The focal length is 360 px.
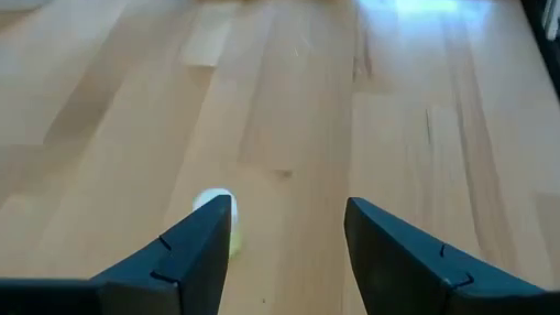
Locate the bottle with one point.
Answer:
[211,195]

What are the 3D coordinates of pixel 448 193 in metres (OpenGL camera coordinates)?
(0.134, -0.028, -0.293)

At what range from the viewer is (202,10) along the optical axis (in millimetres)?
431

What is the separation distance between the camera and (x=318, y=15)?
0.420m

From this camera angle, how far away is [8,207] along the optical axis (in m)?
0.283

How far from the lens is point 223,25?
16.23 inches

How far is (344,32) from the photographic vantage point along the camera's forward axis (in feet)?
1.322

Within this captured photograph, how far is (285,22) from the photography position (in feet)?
1.360

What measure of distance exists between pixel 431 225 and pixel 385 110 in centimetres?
11.5

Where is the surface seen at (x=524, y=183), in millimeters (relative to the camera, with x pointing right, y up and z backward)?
(197, -21, -298)

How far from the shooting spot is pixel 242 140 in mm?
321

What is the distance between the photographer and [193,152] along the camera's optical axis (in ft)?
1.029

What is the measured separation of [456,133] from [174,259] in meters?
0.317

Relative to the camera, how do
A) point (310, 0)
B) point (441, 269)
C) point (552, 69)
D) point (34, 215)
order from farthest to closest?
point (310, 0) → point (552, 69) → point (34, 215) → point (441, 269)

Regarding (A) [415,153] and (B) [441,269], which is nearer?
(B) [441,269]

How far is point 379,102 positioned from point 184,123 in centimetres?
18.6

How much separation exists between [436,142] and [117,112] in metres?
0.299
